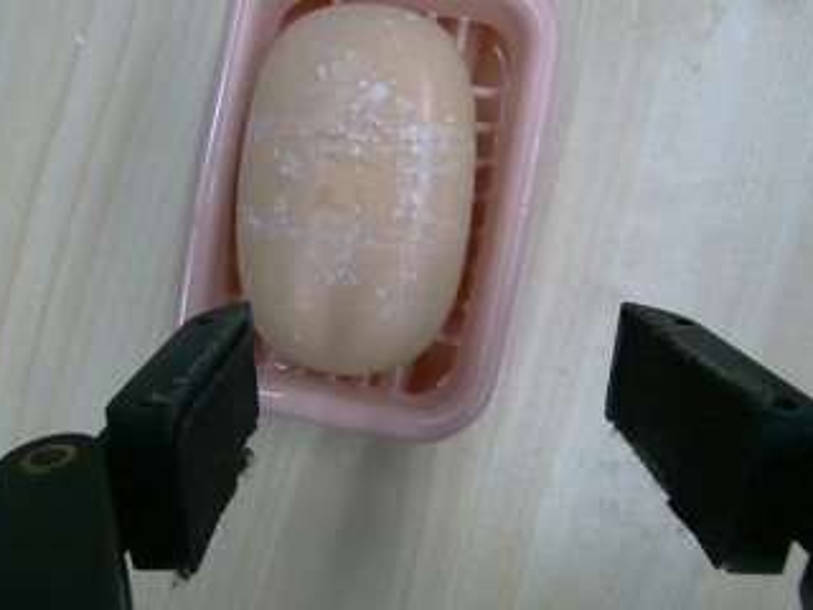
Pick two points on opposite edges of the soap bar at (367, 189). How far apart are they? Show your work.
True size: about 5.5 cm
Edges: (240, 189), (471, 189)
Apparent size = 471 - 240 = 231 px
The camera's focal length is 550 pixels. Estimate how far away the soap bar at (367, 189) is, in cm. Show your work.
Depth = focal length * true size / apparent size = 550 * 5.5 / 231 = 13.1 cm
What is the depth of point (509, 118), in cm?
14.2
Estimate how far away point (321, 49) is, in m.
0.127
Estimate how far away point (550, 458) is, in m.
0.169
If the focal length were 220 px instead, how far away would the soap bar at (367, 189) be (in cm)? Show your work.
Depth = focal length * true size / apparent size = 220 * 5.5 / 231 = 5.2 cm
